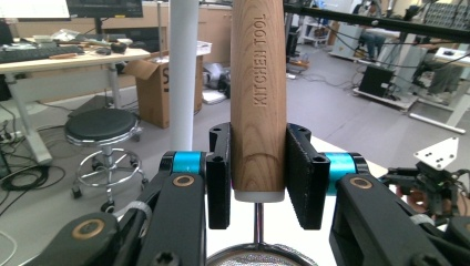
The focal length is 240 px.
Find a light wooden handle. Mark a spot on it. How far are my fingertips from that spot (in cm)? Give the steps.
Where the fingertips would meet: pixel (255, 149), depth ≈ 11.4 cm
Light wooden handle: pixel (258, 39), depth ≈ 10.0 cm
Ahead = object depth − fingertip depth = 10.0 − 11.4 = -1.4 cm
Right of the fingertips ≈ 0.0 cm
Down from the fingertips ≈ -4.6 cm
Straight-line distance = √(ahead² + right² + down²) = √((-1.4)² + 0.0² + (-4.6)²) = 4.8 cm
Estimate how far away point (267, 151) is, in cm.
9.9
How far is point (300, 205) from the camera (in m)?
0.09
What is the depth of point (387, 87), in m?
2.98
